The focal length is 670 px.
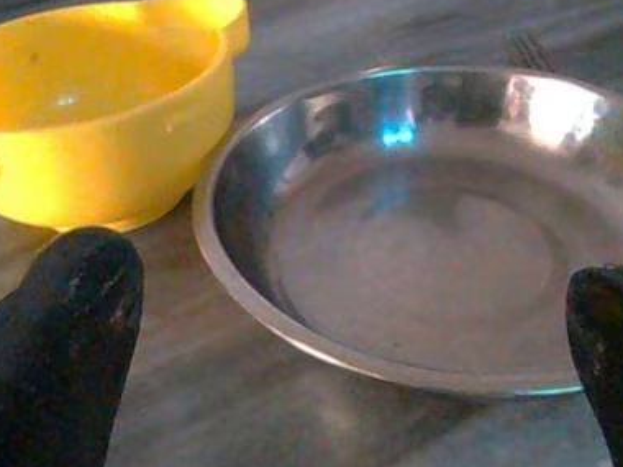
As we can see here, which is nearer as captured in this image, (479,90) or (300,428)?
(300,428)

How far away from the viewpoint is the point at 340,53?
0.349 m

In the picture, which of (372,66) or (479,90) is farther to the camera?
(372,66)

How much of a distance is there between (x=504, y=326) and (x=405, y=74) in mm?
109

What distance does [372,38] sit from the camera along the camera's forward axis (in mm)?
362

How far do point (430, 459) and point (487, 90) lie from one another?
0.481 feet

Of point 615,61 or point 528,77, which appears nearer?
point 528,77

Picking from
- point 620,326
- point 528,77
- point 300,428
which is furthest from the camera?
point 528,77

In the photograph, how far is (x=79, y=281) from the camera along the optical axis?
0.080 metres

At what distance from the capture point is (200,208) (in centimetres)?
19.6

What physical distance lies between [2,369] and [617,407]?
7.4 cm

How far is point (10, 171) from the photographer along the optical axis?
0.191 m

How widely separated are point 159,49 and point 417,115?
10.5 cm

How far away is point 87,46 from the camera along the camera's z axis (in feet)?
0.864

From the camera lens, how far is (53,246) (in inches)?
3.47

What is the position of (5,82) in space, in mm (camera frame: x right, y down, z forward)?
(-116, -57, 251)

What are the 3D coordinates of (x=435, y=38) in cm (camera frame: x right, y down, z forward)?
(6.6, -10.5, 35.7)

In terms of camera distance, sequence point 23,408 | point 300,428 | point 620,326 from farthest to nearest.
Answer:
point 300,428, point 620,326, point 23,408

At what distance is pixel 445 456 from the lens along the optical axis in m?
0.160

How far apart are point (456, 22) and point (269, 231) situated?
21.8 cm

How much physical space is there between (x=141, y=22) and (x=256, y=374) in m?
0.153

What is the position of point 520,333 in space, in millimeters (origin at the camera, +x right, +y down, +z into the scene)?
(59, 28, 189)

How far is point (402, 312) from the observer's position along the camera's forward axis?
0.650 ft
